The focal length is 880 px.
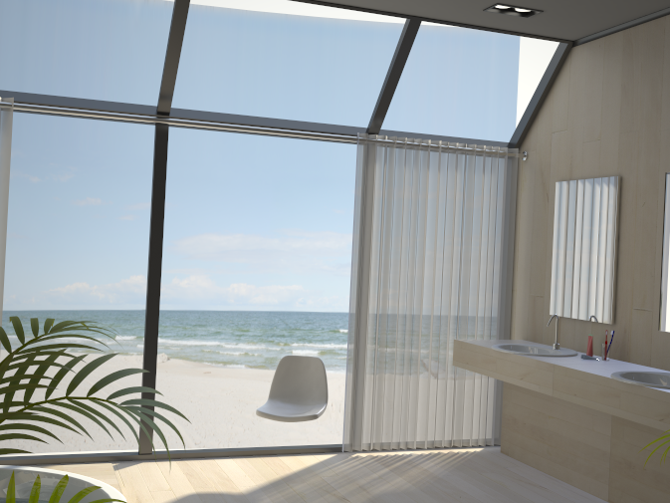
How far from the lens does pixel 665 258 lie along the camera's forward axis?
4.72 metres

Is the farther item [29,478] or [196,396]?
[196,396]

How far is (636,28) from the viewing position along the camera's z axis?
16.5 feet

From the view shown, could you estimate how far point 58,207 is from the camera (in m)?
15.1

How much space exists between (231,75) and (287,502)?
12111mm

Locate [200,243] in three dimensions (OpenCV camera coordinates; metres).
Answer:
(-2.38, -0.14, 15.74)

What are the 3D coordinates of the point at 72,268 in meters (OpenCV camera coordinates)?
(-4.45, 0.28, 15.16)

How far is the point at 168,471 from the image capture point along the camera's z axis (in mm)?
5192

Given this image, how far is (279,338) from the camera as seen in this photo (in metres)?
16.0

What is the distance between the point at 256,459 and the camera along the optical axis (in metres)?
5.56

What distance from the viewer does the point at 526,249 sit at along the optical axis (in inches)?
239

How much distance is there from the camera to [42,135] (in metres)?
14.9

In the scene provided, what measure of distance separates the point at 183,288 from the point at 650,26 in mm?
11824

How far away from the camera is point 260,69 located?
1589cm

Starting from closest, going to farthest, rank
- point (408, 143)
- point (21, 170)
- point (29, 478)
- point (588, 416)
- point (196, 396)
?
point (29, 478) → point (588, 416) → point (408, 143) → point (21, 170) → point (196, 396)

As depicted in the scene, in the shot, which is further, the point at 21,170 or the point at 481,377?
the point at 21,170

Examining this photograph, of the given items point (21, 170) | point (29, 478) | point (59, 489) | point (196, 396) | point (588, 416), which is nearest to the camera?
point (59, 489)

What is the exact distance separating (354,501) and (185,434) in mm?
11511

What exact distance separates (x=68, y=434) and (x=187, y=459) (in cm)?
1050

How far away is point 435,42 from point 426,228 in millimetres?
10935

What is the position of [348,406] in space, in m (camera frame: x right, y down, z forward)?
(0.09, 1.01, 5.74)

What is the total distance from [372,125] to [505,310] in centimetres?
159

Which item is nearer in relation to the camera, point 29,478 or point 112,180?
point 29,478
